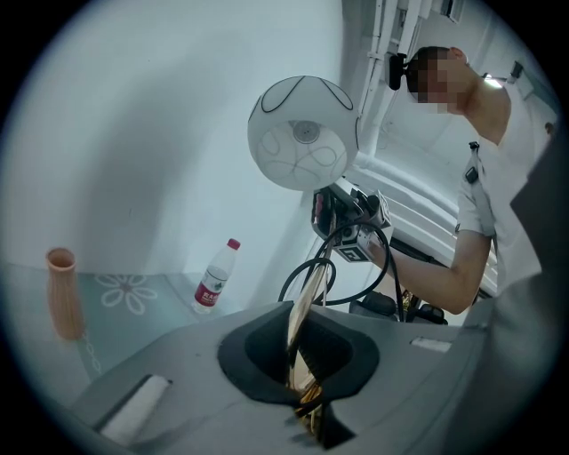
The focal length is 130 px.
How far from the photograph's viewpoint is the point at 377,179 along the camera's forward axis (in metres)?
1.136

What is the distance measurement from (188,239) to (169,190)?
179 millimetres

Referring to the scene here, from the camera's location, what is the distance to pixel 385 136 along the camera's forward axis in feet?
4.770

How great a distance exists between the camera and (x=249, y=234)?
76.8cm

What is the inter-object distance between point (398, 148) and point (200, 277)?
8.274 feet

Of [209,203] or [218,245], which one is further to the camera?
[218,245]

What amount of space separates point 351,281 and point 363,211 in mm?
1335

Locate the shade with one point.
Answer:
(302, 133)

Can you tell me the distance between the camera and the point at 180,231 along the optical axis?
344 millimetres

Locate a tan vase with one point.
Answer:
(63, 292)

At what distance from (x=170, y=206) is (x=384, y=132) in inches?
98.29

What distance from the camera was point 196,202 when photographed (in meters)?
0.362

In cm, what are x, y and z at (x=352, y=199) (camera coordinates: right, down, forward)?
(11.2, -4.7, 21.1)

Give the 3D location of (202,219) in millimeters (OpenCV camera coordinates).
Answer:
(-283, -28, 409)

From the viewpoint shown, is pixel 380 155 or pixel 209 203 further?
pixel 380 155

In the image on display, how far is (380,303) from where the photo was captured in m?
0.878

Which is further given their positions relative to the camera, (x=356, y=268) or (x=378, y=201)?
(x=356, y=268)

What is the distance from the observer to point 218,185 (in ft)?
1.368

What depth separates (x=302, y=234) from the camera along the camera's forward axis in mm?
1420

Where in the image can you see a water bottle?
[217, 275]
